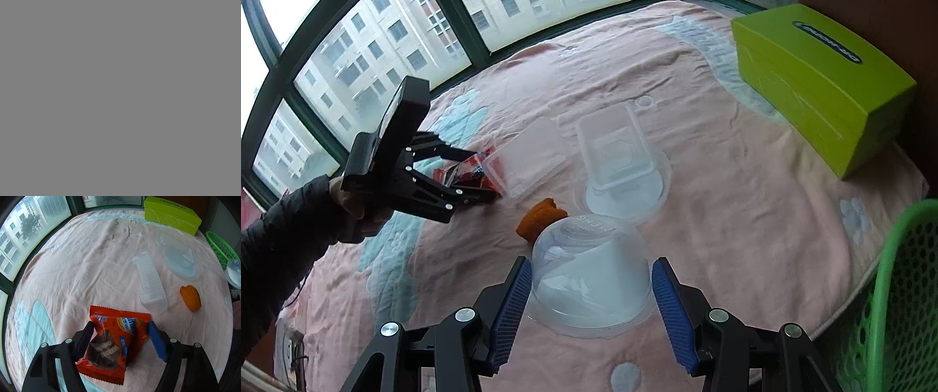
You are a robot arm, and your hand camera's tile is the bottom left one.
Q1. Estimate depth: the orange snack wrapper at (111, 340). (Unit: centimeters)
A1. Roughly 8.8cm

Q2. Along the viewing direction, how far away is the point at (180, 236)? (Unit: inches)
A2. Roughly 7.9in

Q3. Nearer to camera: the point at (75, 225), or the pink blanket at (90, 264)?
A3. The pink blanket at (90, 264)

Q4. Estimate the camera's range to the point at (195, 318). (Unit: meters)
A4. Roughly 0.115m

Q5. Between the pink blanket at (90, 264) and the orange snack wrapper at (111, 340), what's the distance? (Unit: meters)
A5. Roughly 0.151m

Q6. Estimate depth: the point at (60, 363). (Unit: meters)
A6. Roughly 0.102m

